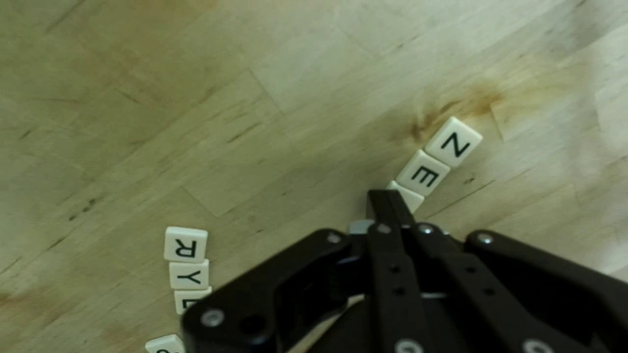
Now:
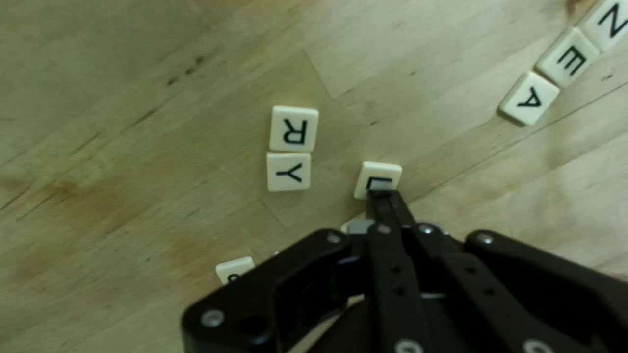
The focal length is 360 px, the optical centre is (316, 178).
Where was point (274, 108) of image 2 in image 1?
[167, 228]
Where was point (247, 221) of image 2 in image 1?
[165, 308]
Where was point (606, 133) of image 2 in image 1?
[482, 221]
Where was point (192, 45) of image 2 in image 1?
[83, 192]
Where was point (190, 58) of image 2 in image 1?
[84, 201]
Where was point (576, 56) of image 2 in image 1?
[428, 173]
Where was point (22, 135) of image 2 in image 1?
out of view
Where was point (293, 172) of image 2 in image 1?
[193, 277]
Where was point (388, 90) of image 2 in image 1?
[266, 207]
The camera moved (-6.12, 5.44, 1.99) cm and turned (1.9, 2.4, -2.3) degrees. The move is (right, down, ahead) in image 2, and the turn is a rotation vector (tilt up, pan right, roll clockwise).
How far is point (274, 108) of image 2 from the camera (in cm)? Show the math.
Match in image 1: (167, 228)
Lens distortion: small
Corrected for the turn = (167, 228) rotated by (-1.9, -2.4, 2.3) degrees = (146, 235)
Shift in x = 146 - 274 = -128 px
Pixels from centre = 146 - 316 = -170 px
Depth = (focal length * move right - pixels from centre * move ahead) / shift = (360 * (-6.12) - (-170) * 1.99) / (-128) = (-2203.2 - (-338.3)) / (-128) = -1864.9 / (-128) = 14.6 cm
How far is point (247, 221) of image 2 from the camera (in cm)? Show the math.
Match in image 1: (165, 308)
Lens distortion: small
Corrected for the turn = (165, 308) rotated by (-1.9, -2.4, 2.3) degrees = (139, 318)
Shift in x = 139 - 247 = -108 px
Pixels from centre = 139 - 316 = -177 px
Depth = (focal length * move right - pixels from centre * move ahead) / shift = (360 * (-6.12) - (-177) * 1.99) / (-108) = (-2203.2 - (-352.23)) / (-108) = -1850.97 / (-108) = 17.1 cm
